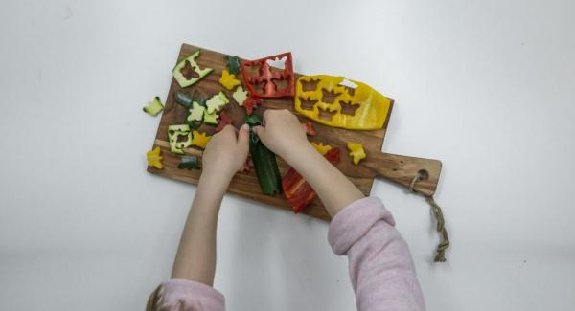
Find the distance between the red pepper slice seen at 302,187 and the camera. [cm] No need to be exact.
87
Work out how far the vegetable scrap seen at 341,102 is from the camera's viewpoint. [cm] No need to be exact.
89
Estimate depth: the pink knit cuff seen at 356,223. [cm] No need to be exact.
74
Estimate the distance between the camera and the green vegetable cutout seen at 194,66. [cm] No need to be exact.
90
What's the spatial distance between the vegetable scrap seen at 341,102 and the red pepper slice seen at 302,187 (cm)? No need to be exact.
15
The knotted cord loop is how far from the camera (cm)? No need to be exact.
87
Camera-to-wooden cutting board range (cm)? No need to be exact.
88
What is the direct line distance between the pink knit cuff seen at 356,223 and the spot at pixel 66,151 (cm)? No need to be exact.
50
